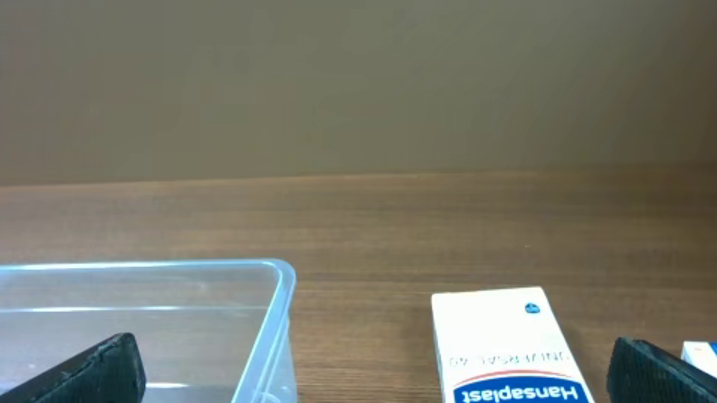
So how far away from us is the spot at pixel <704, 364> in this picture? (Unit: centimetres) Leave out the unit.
28.5
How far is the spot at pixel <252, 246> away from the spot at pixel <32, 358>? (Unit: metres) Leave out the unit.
0.205
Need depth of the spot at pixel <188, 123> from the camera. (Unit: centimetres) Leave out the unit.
63.5
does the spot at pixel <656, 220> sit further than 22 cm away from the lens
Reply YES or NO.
YES
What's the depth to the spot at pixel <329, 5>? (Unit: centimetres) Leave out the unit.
54.3
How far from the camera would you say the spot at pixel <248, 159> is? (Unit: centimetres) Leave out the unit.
65.1
